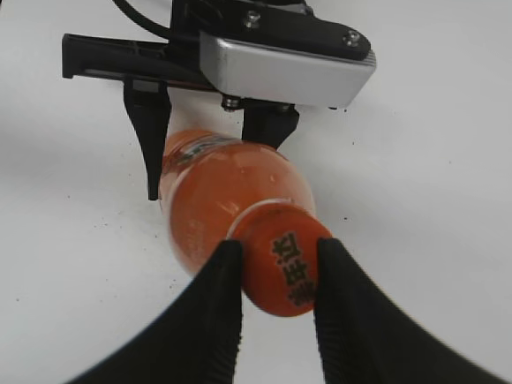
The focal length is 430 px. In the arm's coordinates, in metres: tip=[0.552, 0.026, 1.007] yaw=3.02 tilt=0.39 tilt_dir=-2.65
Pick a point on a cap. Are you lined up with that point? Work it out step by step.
Cap: at (282, 272)
Where the gripper would land: (280, 276)
Offset right in the image ~ 0.000 m
Offset up in the image ~ 0.003 m
Image right, in the arm's axes = (cos(yaw), sin(yaw)) = (cos(3.02), sin(3.02)) = (-0.993, 0.121)
Image up, in the arm's axes = (-sin(yaw), cos(yaw)) = (-0.121, -0.993)
Move = offset right * image right + offset up * image up = 0.000 * (-0.993, 0.121) + 0.003 * (-0.121, -0.993) = (0.000, -0.003) m
Target = tip + move = (0.552, 0.026) + (0.000, -0.003) = (0.552, 0.023) m
Length of the move = sqrt(0.000**2 + (-0.003)**2) = 0.003 m
Lined up (within 0.02 m)? 0.003 < 0.02, so yes
